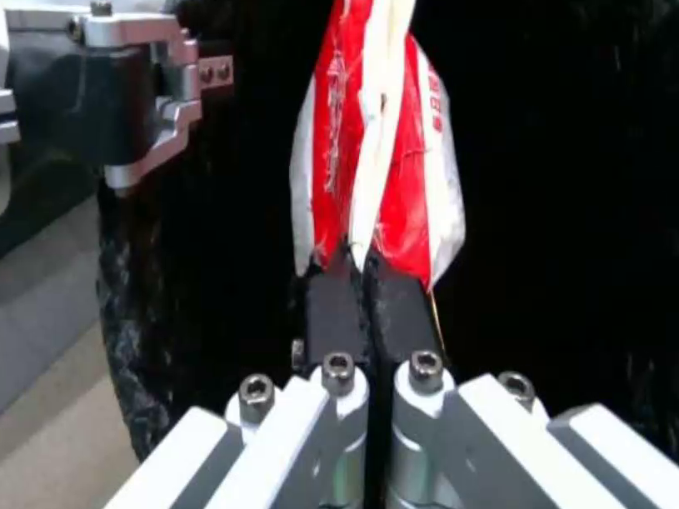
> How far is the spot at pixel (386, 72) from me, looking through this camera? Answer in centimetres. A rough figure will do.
14
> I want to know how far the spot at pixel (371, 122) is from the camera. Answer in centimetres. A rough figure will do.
13
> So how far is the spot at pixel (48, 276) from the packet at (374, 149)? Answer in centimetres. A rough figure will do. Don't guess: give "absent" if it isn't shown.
63
